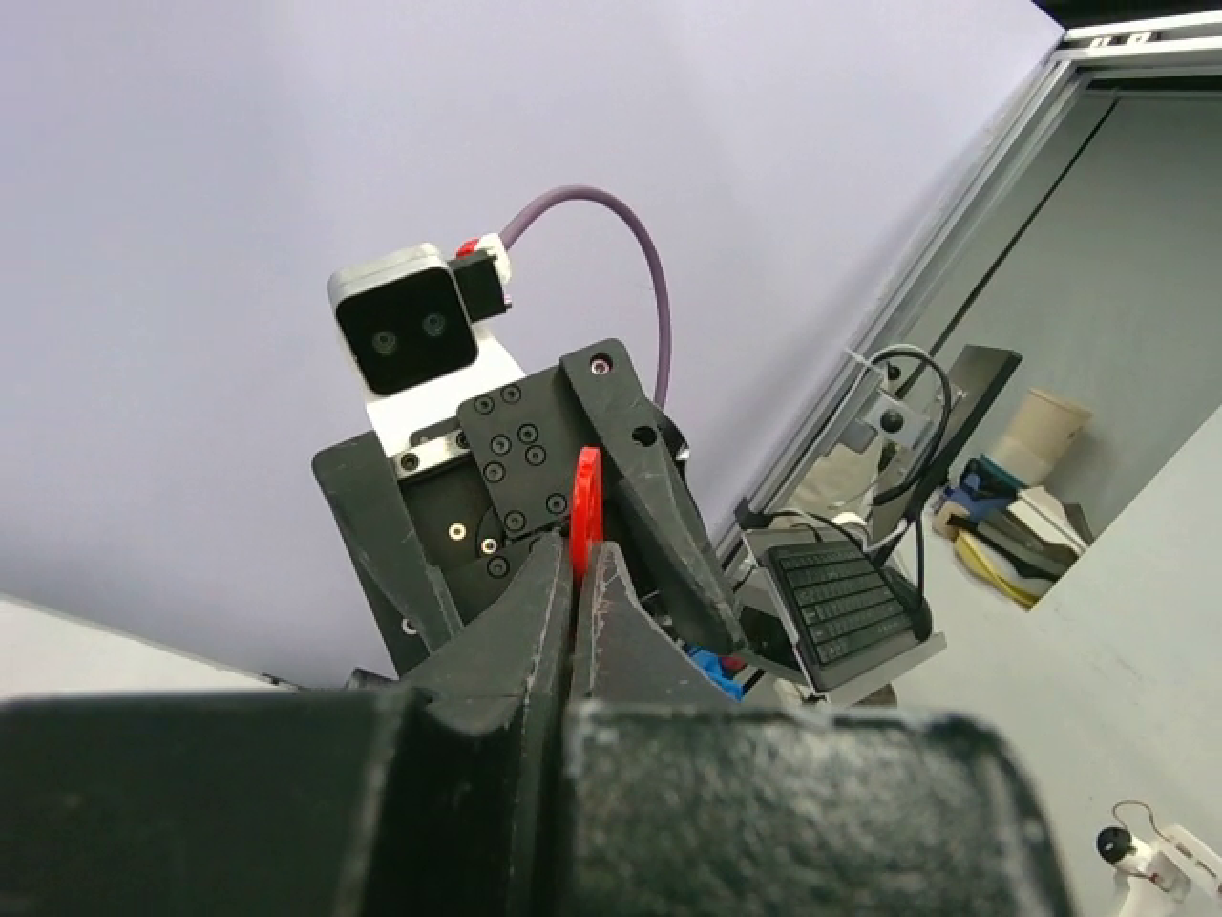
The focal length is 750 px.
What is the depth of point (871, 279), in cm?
73.1
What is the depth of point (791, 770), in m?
0.03
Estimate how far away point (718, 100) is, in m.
0.65
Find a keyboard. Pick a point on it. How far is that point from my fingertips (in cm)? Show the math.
Where the fingertips would meet: at (581, 553), depth ≈ 14.9 cm
Keyboard: at (842, 606), depth ≈ 80.4 cm
Forward = object depth - fingertip depth = 80.4 - 14.9 = 65.5 cm
Right of the fingertips ≈ 25.8 cm
Down from the fingertips ≈ 13.2 cm
Distance = √(forward² + right² + down²) = √(65.5² + 25.8² + 13.2²) = 71.6 cm
